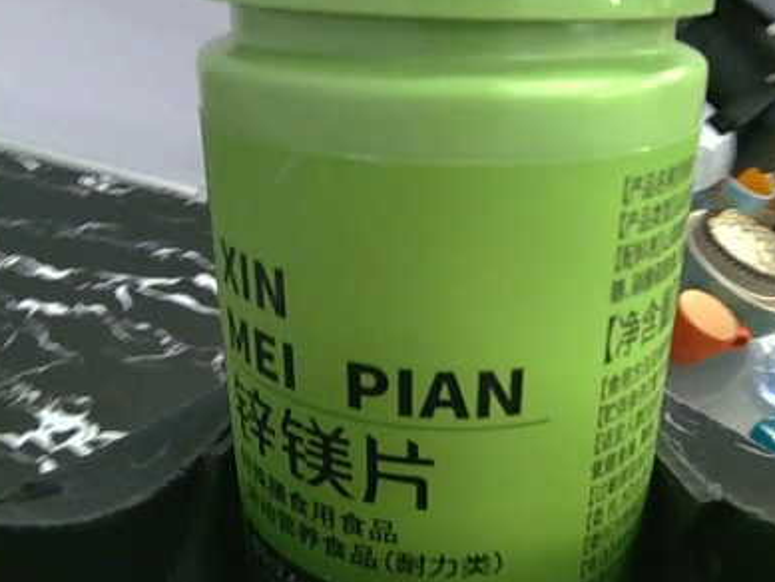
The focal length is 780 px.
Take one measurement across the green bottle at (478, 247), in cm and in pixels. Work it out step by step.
Real span: about 4.6 cm
Endpoints: (216, 247), (680, 247)
Span in pixels = 680 - 216 = 464 px
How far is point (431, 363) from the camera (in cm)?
6.8
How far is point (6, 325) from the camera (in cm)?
49.5
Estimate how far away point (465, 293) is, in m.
0.066
